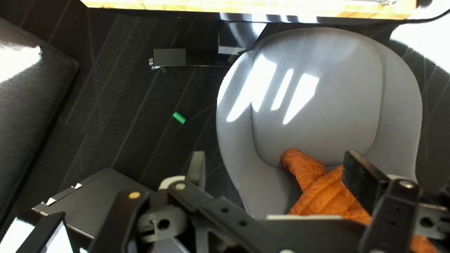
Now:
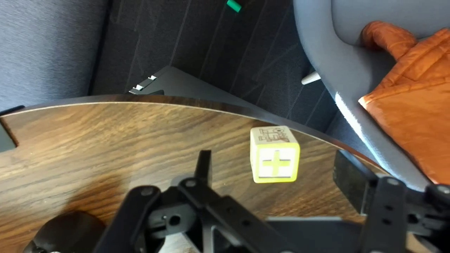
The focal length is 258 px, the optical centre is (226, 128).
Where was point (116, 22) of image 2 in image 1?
[65, 123]
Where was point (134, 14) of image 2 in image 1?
[83, 118]
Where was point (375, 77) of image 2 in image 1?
[290, 199]
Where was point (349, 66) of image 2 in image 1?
[268, 189]
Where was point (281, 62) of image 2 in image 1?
[222, 170]
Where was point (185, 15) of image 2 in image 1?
[133, 122]
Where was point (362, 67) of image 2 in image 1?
[280, 191]
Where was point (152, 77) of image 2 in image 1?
[77, 185]
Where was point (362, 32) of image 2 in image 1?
[281, 158]
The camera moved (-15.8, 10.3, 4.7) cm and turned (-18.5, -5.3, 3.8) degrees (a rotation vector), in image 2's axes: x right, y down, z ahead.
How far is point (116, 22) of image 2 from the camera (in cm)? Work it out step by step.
Same point in image 1: (65, 123)
Lens distortion: small
Corrected for the turn = (65, 123) rotated by (18.5, 5.3, -3.8) degrees = (86, 49)
Parallax in x = 86 - 116 = -30 px
Pixels from centre = 86 - 226 = -140 px
Depth = (focal length * move right - pixels from centre * move ahead) / parallax = (258 * (-15.8) - (-140) * 4.7) / (-30) = (-4076.4 - (-658)) / (-30) = -3418.4 / (-30) = 113.9 cm
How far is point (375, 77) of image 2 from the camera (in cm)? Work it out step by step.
Same point in image 1: (290, 199)
Lens distortion: small
Corrected for the turn = (290, 199) rotated by (18.5, 5.3, -3.8) degrees = (315, 110)
Parallax in x = 315 - 375 = -60 px
Pixels from centre = 315 - 226 = 89 px
Depth = (focal length * move right - pixels from centre * move ahead) / parallax = (258 * (-15.8) - 89 * 4.7) / (-60) = (-4076.4 - 418.3) / (-60) = -4494.7 / (-60) = 74.9 cm
